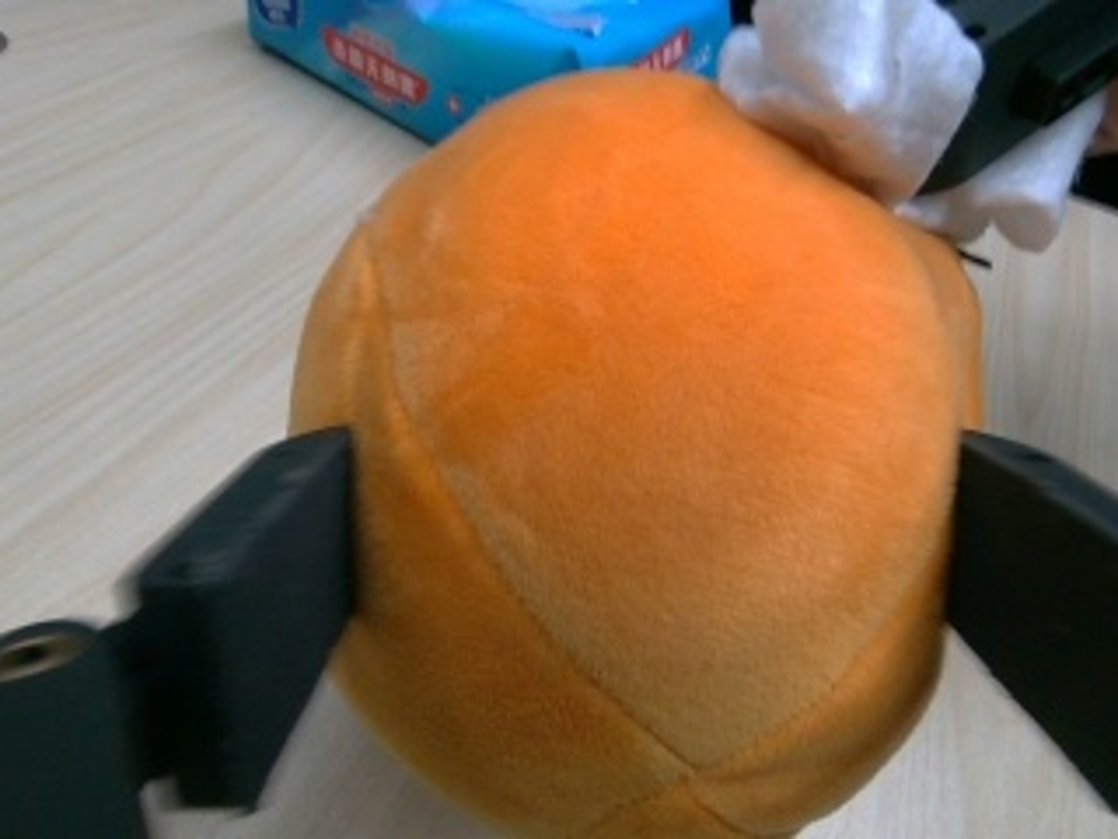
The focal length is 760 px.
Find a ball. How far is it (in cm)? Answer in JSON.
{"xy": [658, 435], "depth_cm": 7.5}
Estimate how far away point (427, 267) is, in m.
0.08
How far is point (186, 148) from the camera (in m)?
0.29
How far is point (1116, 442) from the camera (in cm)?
25.7
